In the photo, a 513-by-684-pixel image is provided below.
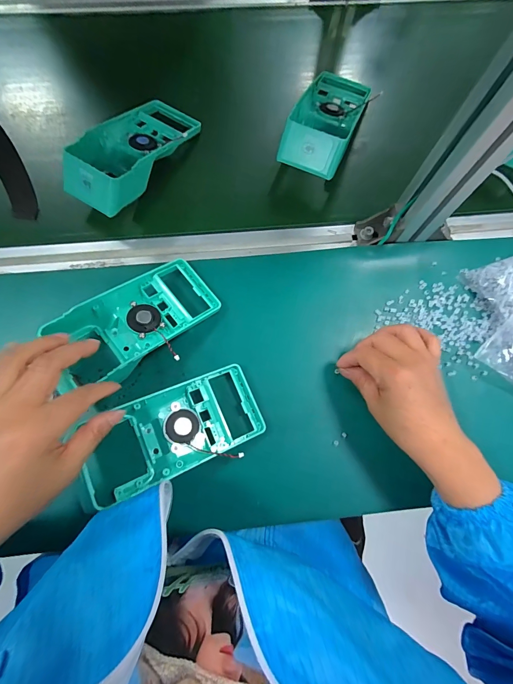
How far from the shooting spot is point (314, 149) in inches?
15.71

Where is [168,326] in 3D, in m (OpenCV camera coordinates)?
(-0.096, -0.017, 0.353)

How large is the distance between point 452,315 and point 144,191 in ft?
1.359

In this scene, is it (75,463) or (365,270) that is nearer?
(75,463)

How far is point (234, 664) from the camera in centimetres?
18.9

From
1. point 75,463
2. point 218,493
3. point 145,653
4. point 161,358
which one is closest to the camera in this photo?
point 145,653

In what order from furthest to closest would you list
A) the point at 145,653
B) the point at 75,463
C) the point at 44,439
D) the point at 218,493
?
the point at 218,493 > the point at 75,463 > the point at 44,439 > the point at 145,653

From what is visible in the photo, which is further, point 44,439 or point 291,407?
point 291,407

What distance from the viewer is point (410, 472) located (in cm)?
33.0

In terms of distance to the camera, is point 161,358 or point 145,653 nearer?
point 145,653

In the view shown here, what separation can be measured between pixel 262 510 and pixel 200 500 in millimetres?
65

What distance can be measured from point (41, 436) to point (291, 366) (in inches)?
9.45

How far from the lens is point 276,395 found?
1.176 ft

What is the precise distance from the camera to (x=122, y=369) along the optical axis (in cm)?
31.9

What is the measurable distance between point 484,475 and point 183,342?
0.315m

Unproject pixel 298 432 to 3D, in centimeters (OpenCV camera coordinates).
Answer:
(4.6, 9.8, 35.1)

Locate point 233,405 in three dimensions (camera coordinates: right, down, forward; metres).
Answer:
(-0.025, 0.070, 0.354)

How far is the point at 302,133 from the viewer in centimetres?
39.1

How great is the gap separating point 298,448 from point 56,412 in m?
0.232

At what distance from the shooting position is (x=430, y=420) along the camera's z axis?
0.911 feet

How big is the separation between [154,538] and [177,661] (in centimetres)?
6.7

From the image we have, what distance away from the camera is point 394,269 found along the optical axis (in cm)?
39.4

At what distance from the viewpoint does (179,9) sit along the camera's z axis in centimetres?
52.3
